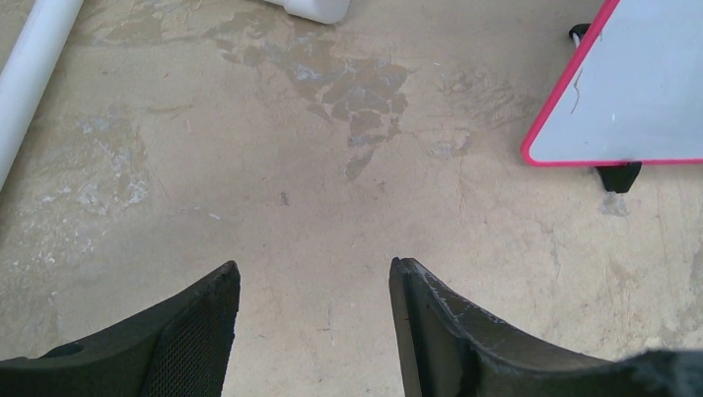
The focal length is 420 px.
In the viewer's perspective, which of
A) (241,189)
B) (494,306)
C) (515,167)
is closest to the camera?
(241,189)

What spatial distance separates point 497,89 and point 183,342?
0.369 m

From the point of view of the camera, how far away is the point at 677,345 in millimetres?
376

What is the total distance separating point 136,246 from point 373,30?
0.867 ft

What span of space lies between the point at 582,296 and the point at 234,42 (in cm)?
36.4

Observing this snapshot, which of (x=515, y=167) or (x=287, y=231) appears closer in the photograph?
(x=287, y=231)

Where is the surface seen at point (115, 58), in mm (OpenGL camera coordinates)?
(-182, 108, -320)

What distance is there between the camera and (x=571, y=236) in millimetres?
376

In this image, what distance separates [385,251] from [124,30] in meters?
0.269

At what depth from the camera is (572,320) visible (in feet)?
1.176

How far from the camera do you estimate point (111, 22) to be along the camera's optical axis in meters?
0.325

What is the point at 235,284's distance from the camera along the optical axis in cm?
14.5

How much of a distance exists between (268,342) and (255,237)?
7.6cm

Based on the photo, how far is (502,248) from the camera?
14.12 inches

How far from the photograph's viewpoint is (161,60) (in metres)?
0.328

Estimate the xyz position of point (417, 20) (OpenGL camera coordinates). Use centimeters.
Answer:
(6.1, 16.5, -39.0)

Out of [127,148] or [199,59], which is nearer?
[127,148]

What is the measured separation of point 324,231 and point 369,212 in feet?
0.128

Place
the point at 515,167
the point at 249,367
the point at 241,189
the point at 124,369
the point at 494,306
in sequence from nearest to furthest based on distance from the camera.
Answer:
the point at 124,369
the point at 249,367
the point at 241,189
the point at 494,306
the point at 515,167

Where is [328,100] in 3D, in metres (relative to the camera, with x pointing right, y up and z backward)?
(-0.019, 0.081, -0.352)

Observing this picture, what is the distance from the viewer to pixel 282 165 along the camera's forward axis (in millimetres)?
331

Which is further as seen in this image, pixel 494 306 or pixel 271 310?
pixel 494 306

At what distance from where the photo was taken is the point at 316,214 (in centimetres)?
32.9
